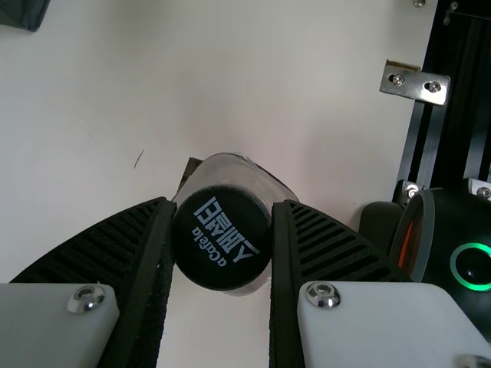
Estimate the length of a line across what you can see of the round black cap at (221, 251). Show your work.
True span: about 4.2 cm
Opposite edges: (221, 185), (221, 290)
Span in pixels = 290 - 185 = 105 px
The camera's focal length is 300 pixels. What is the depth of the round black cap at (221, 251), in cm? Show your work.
Distance = focal length * true span / span in pixels = 300 * 4.2 / 105 = 12.0 cm
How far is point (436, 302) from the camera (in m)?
0.066
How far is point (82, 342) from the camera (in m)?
0.057
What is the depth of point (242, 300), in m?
0.309
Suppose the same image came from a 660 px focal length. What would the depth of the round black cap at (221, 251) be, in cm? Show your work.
Distance = focal length * true span / span in pixels = 660 * 4.2 / 105 = 26.4 cm
